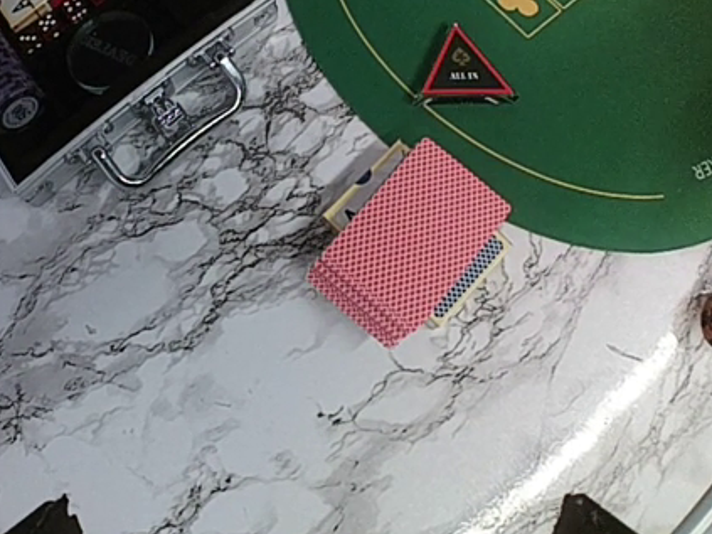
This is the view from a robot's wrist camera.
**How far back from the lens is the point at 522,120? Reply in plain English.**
The point at 522,120 has a depth from the camera of 35.5 cm.

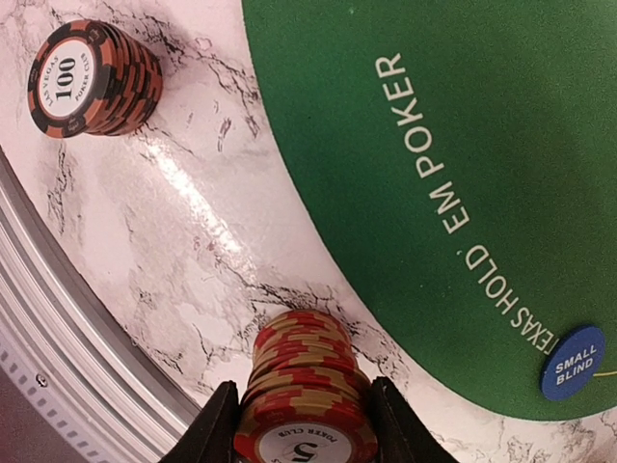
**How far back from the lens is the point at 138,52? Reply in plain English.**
The point at 138,52 has a depth from the camera of 9.3 cm.

